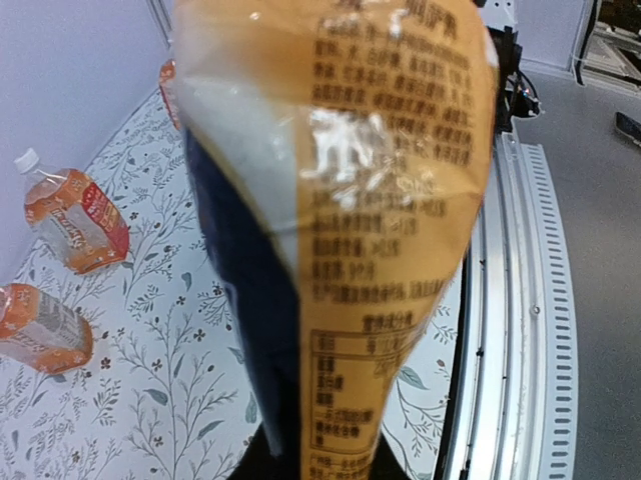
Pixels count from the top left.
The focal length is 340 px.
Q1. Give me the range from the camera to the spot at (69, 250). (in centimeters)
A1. 38.5 centimetres

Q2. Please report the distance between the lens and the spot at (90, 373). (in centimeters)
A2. 33.6 centimetres

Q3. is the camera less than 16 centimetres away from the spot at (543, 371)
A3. no

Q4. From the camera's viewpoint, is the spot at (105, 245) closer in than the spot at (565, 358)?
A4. no

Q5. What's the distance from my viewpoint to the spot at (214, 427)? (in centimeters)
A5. 28.9 centimetres

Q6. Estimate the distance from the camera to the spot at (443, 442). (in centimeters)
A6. 25.5 centimetres

